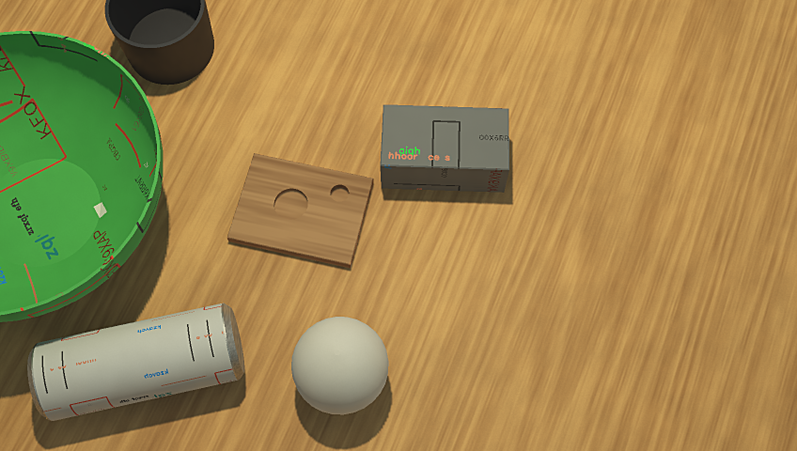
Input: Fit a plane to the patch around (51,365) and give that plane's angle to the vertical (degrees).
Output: 85
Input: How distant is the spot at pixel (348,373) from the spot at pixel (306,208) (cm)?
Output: 15.4
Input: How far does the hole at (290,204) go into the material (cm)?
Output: 0.4
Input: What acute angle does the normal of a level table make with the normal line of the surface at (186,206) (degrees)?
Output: 0
